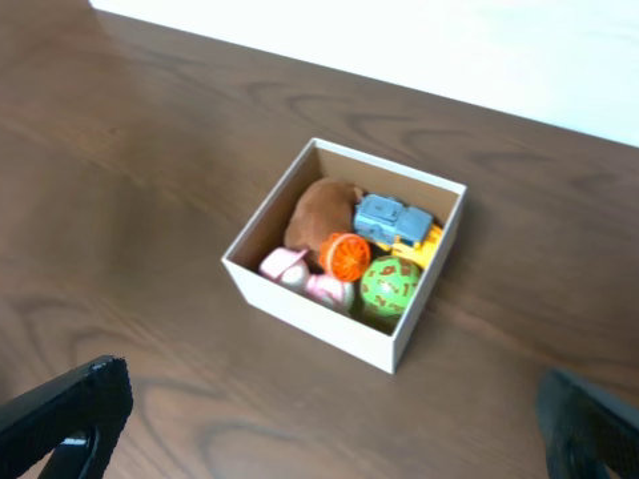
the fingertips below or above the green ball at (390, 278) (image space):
below
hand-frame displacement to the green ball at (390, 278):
6.0 centimeters to the right; 14.6 centimeters down; 30.6 centimeters forward
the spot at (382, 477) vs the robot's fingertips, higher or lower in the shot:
lower
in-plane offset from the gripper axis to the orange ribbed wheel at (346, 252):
1.6 centimeters to the right; 12.7 centimeters down
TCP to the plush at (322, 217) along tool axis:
35.9 centimeters
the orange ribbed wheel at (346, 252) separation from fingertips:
35.1 centimeters
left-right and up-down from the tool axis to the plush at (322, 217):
0.9 centimeters to the left; 10.2 centimeters down
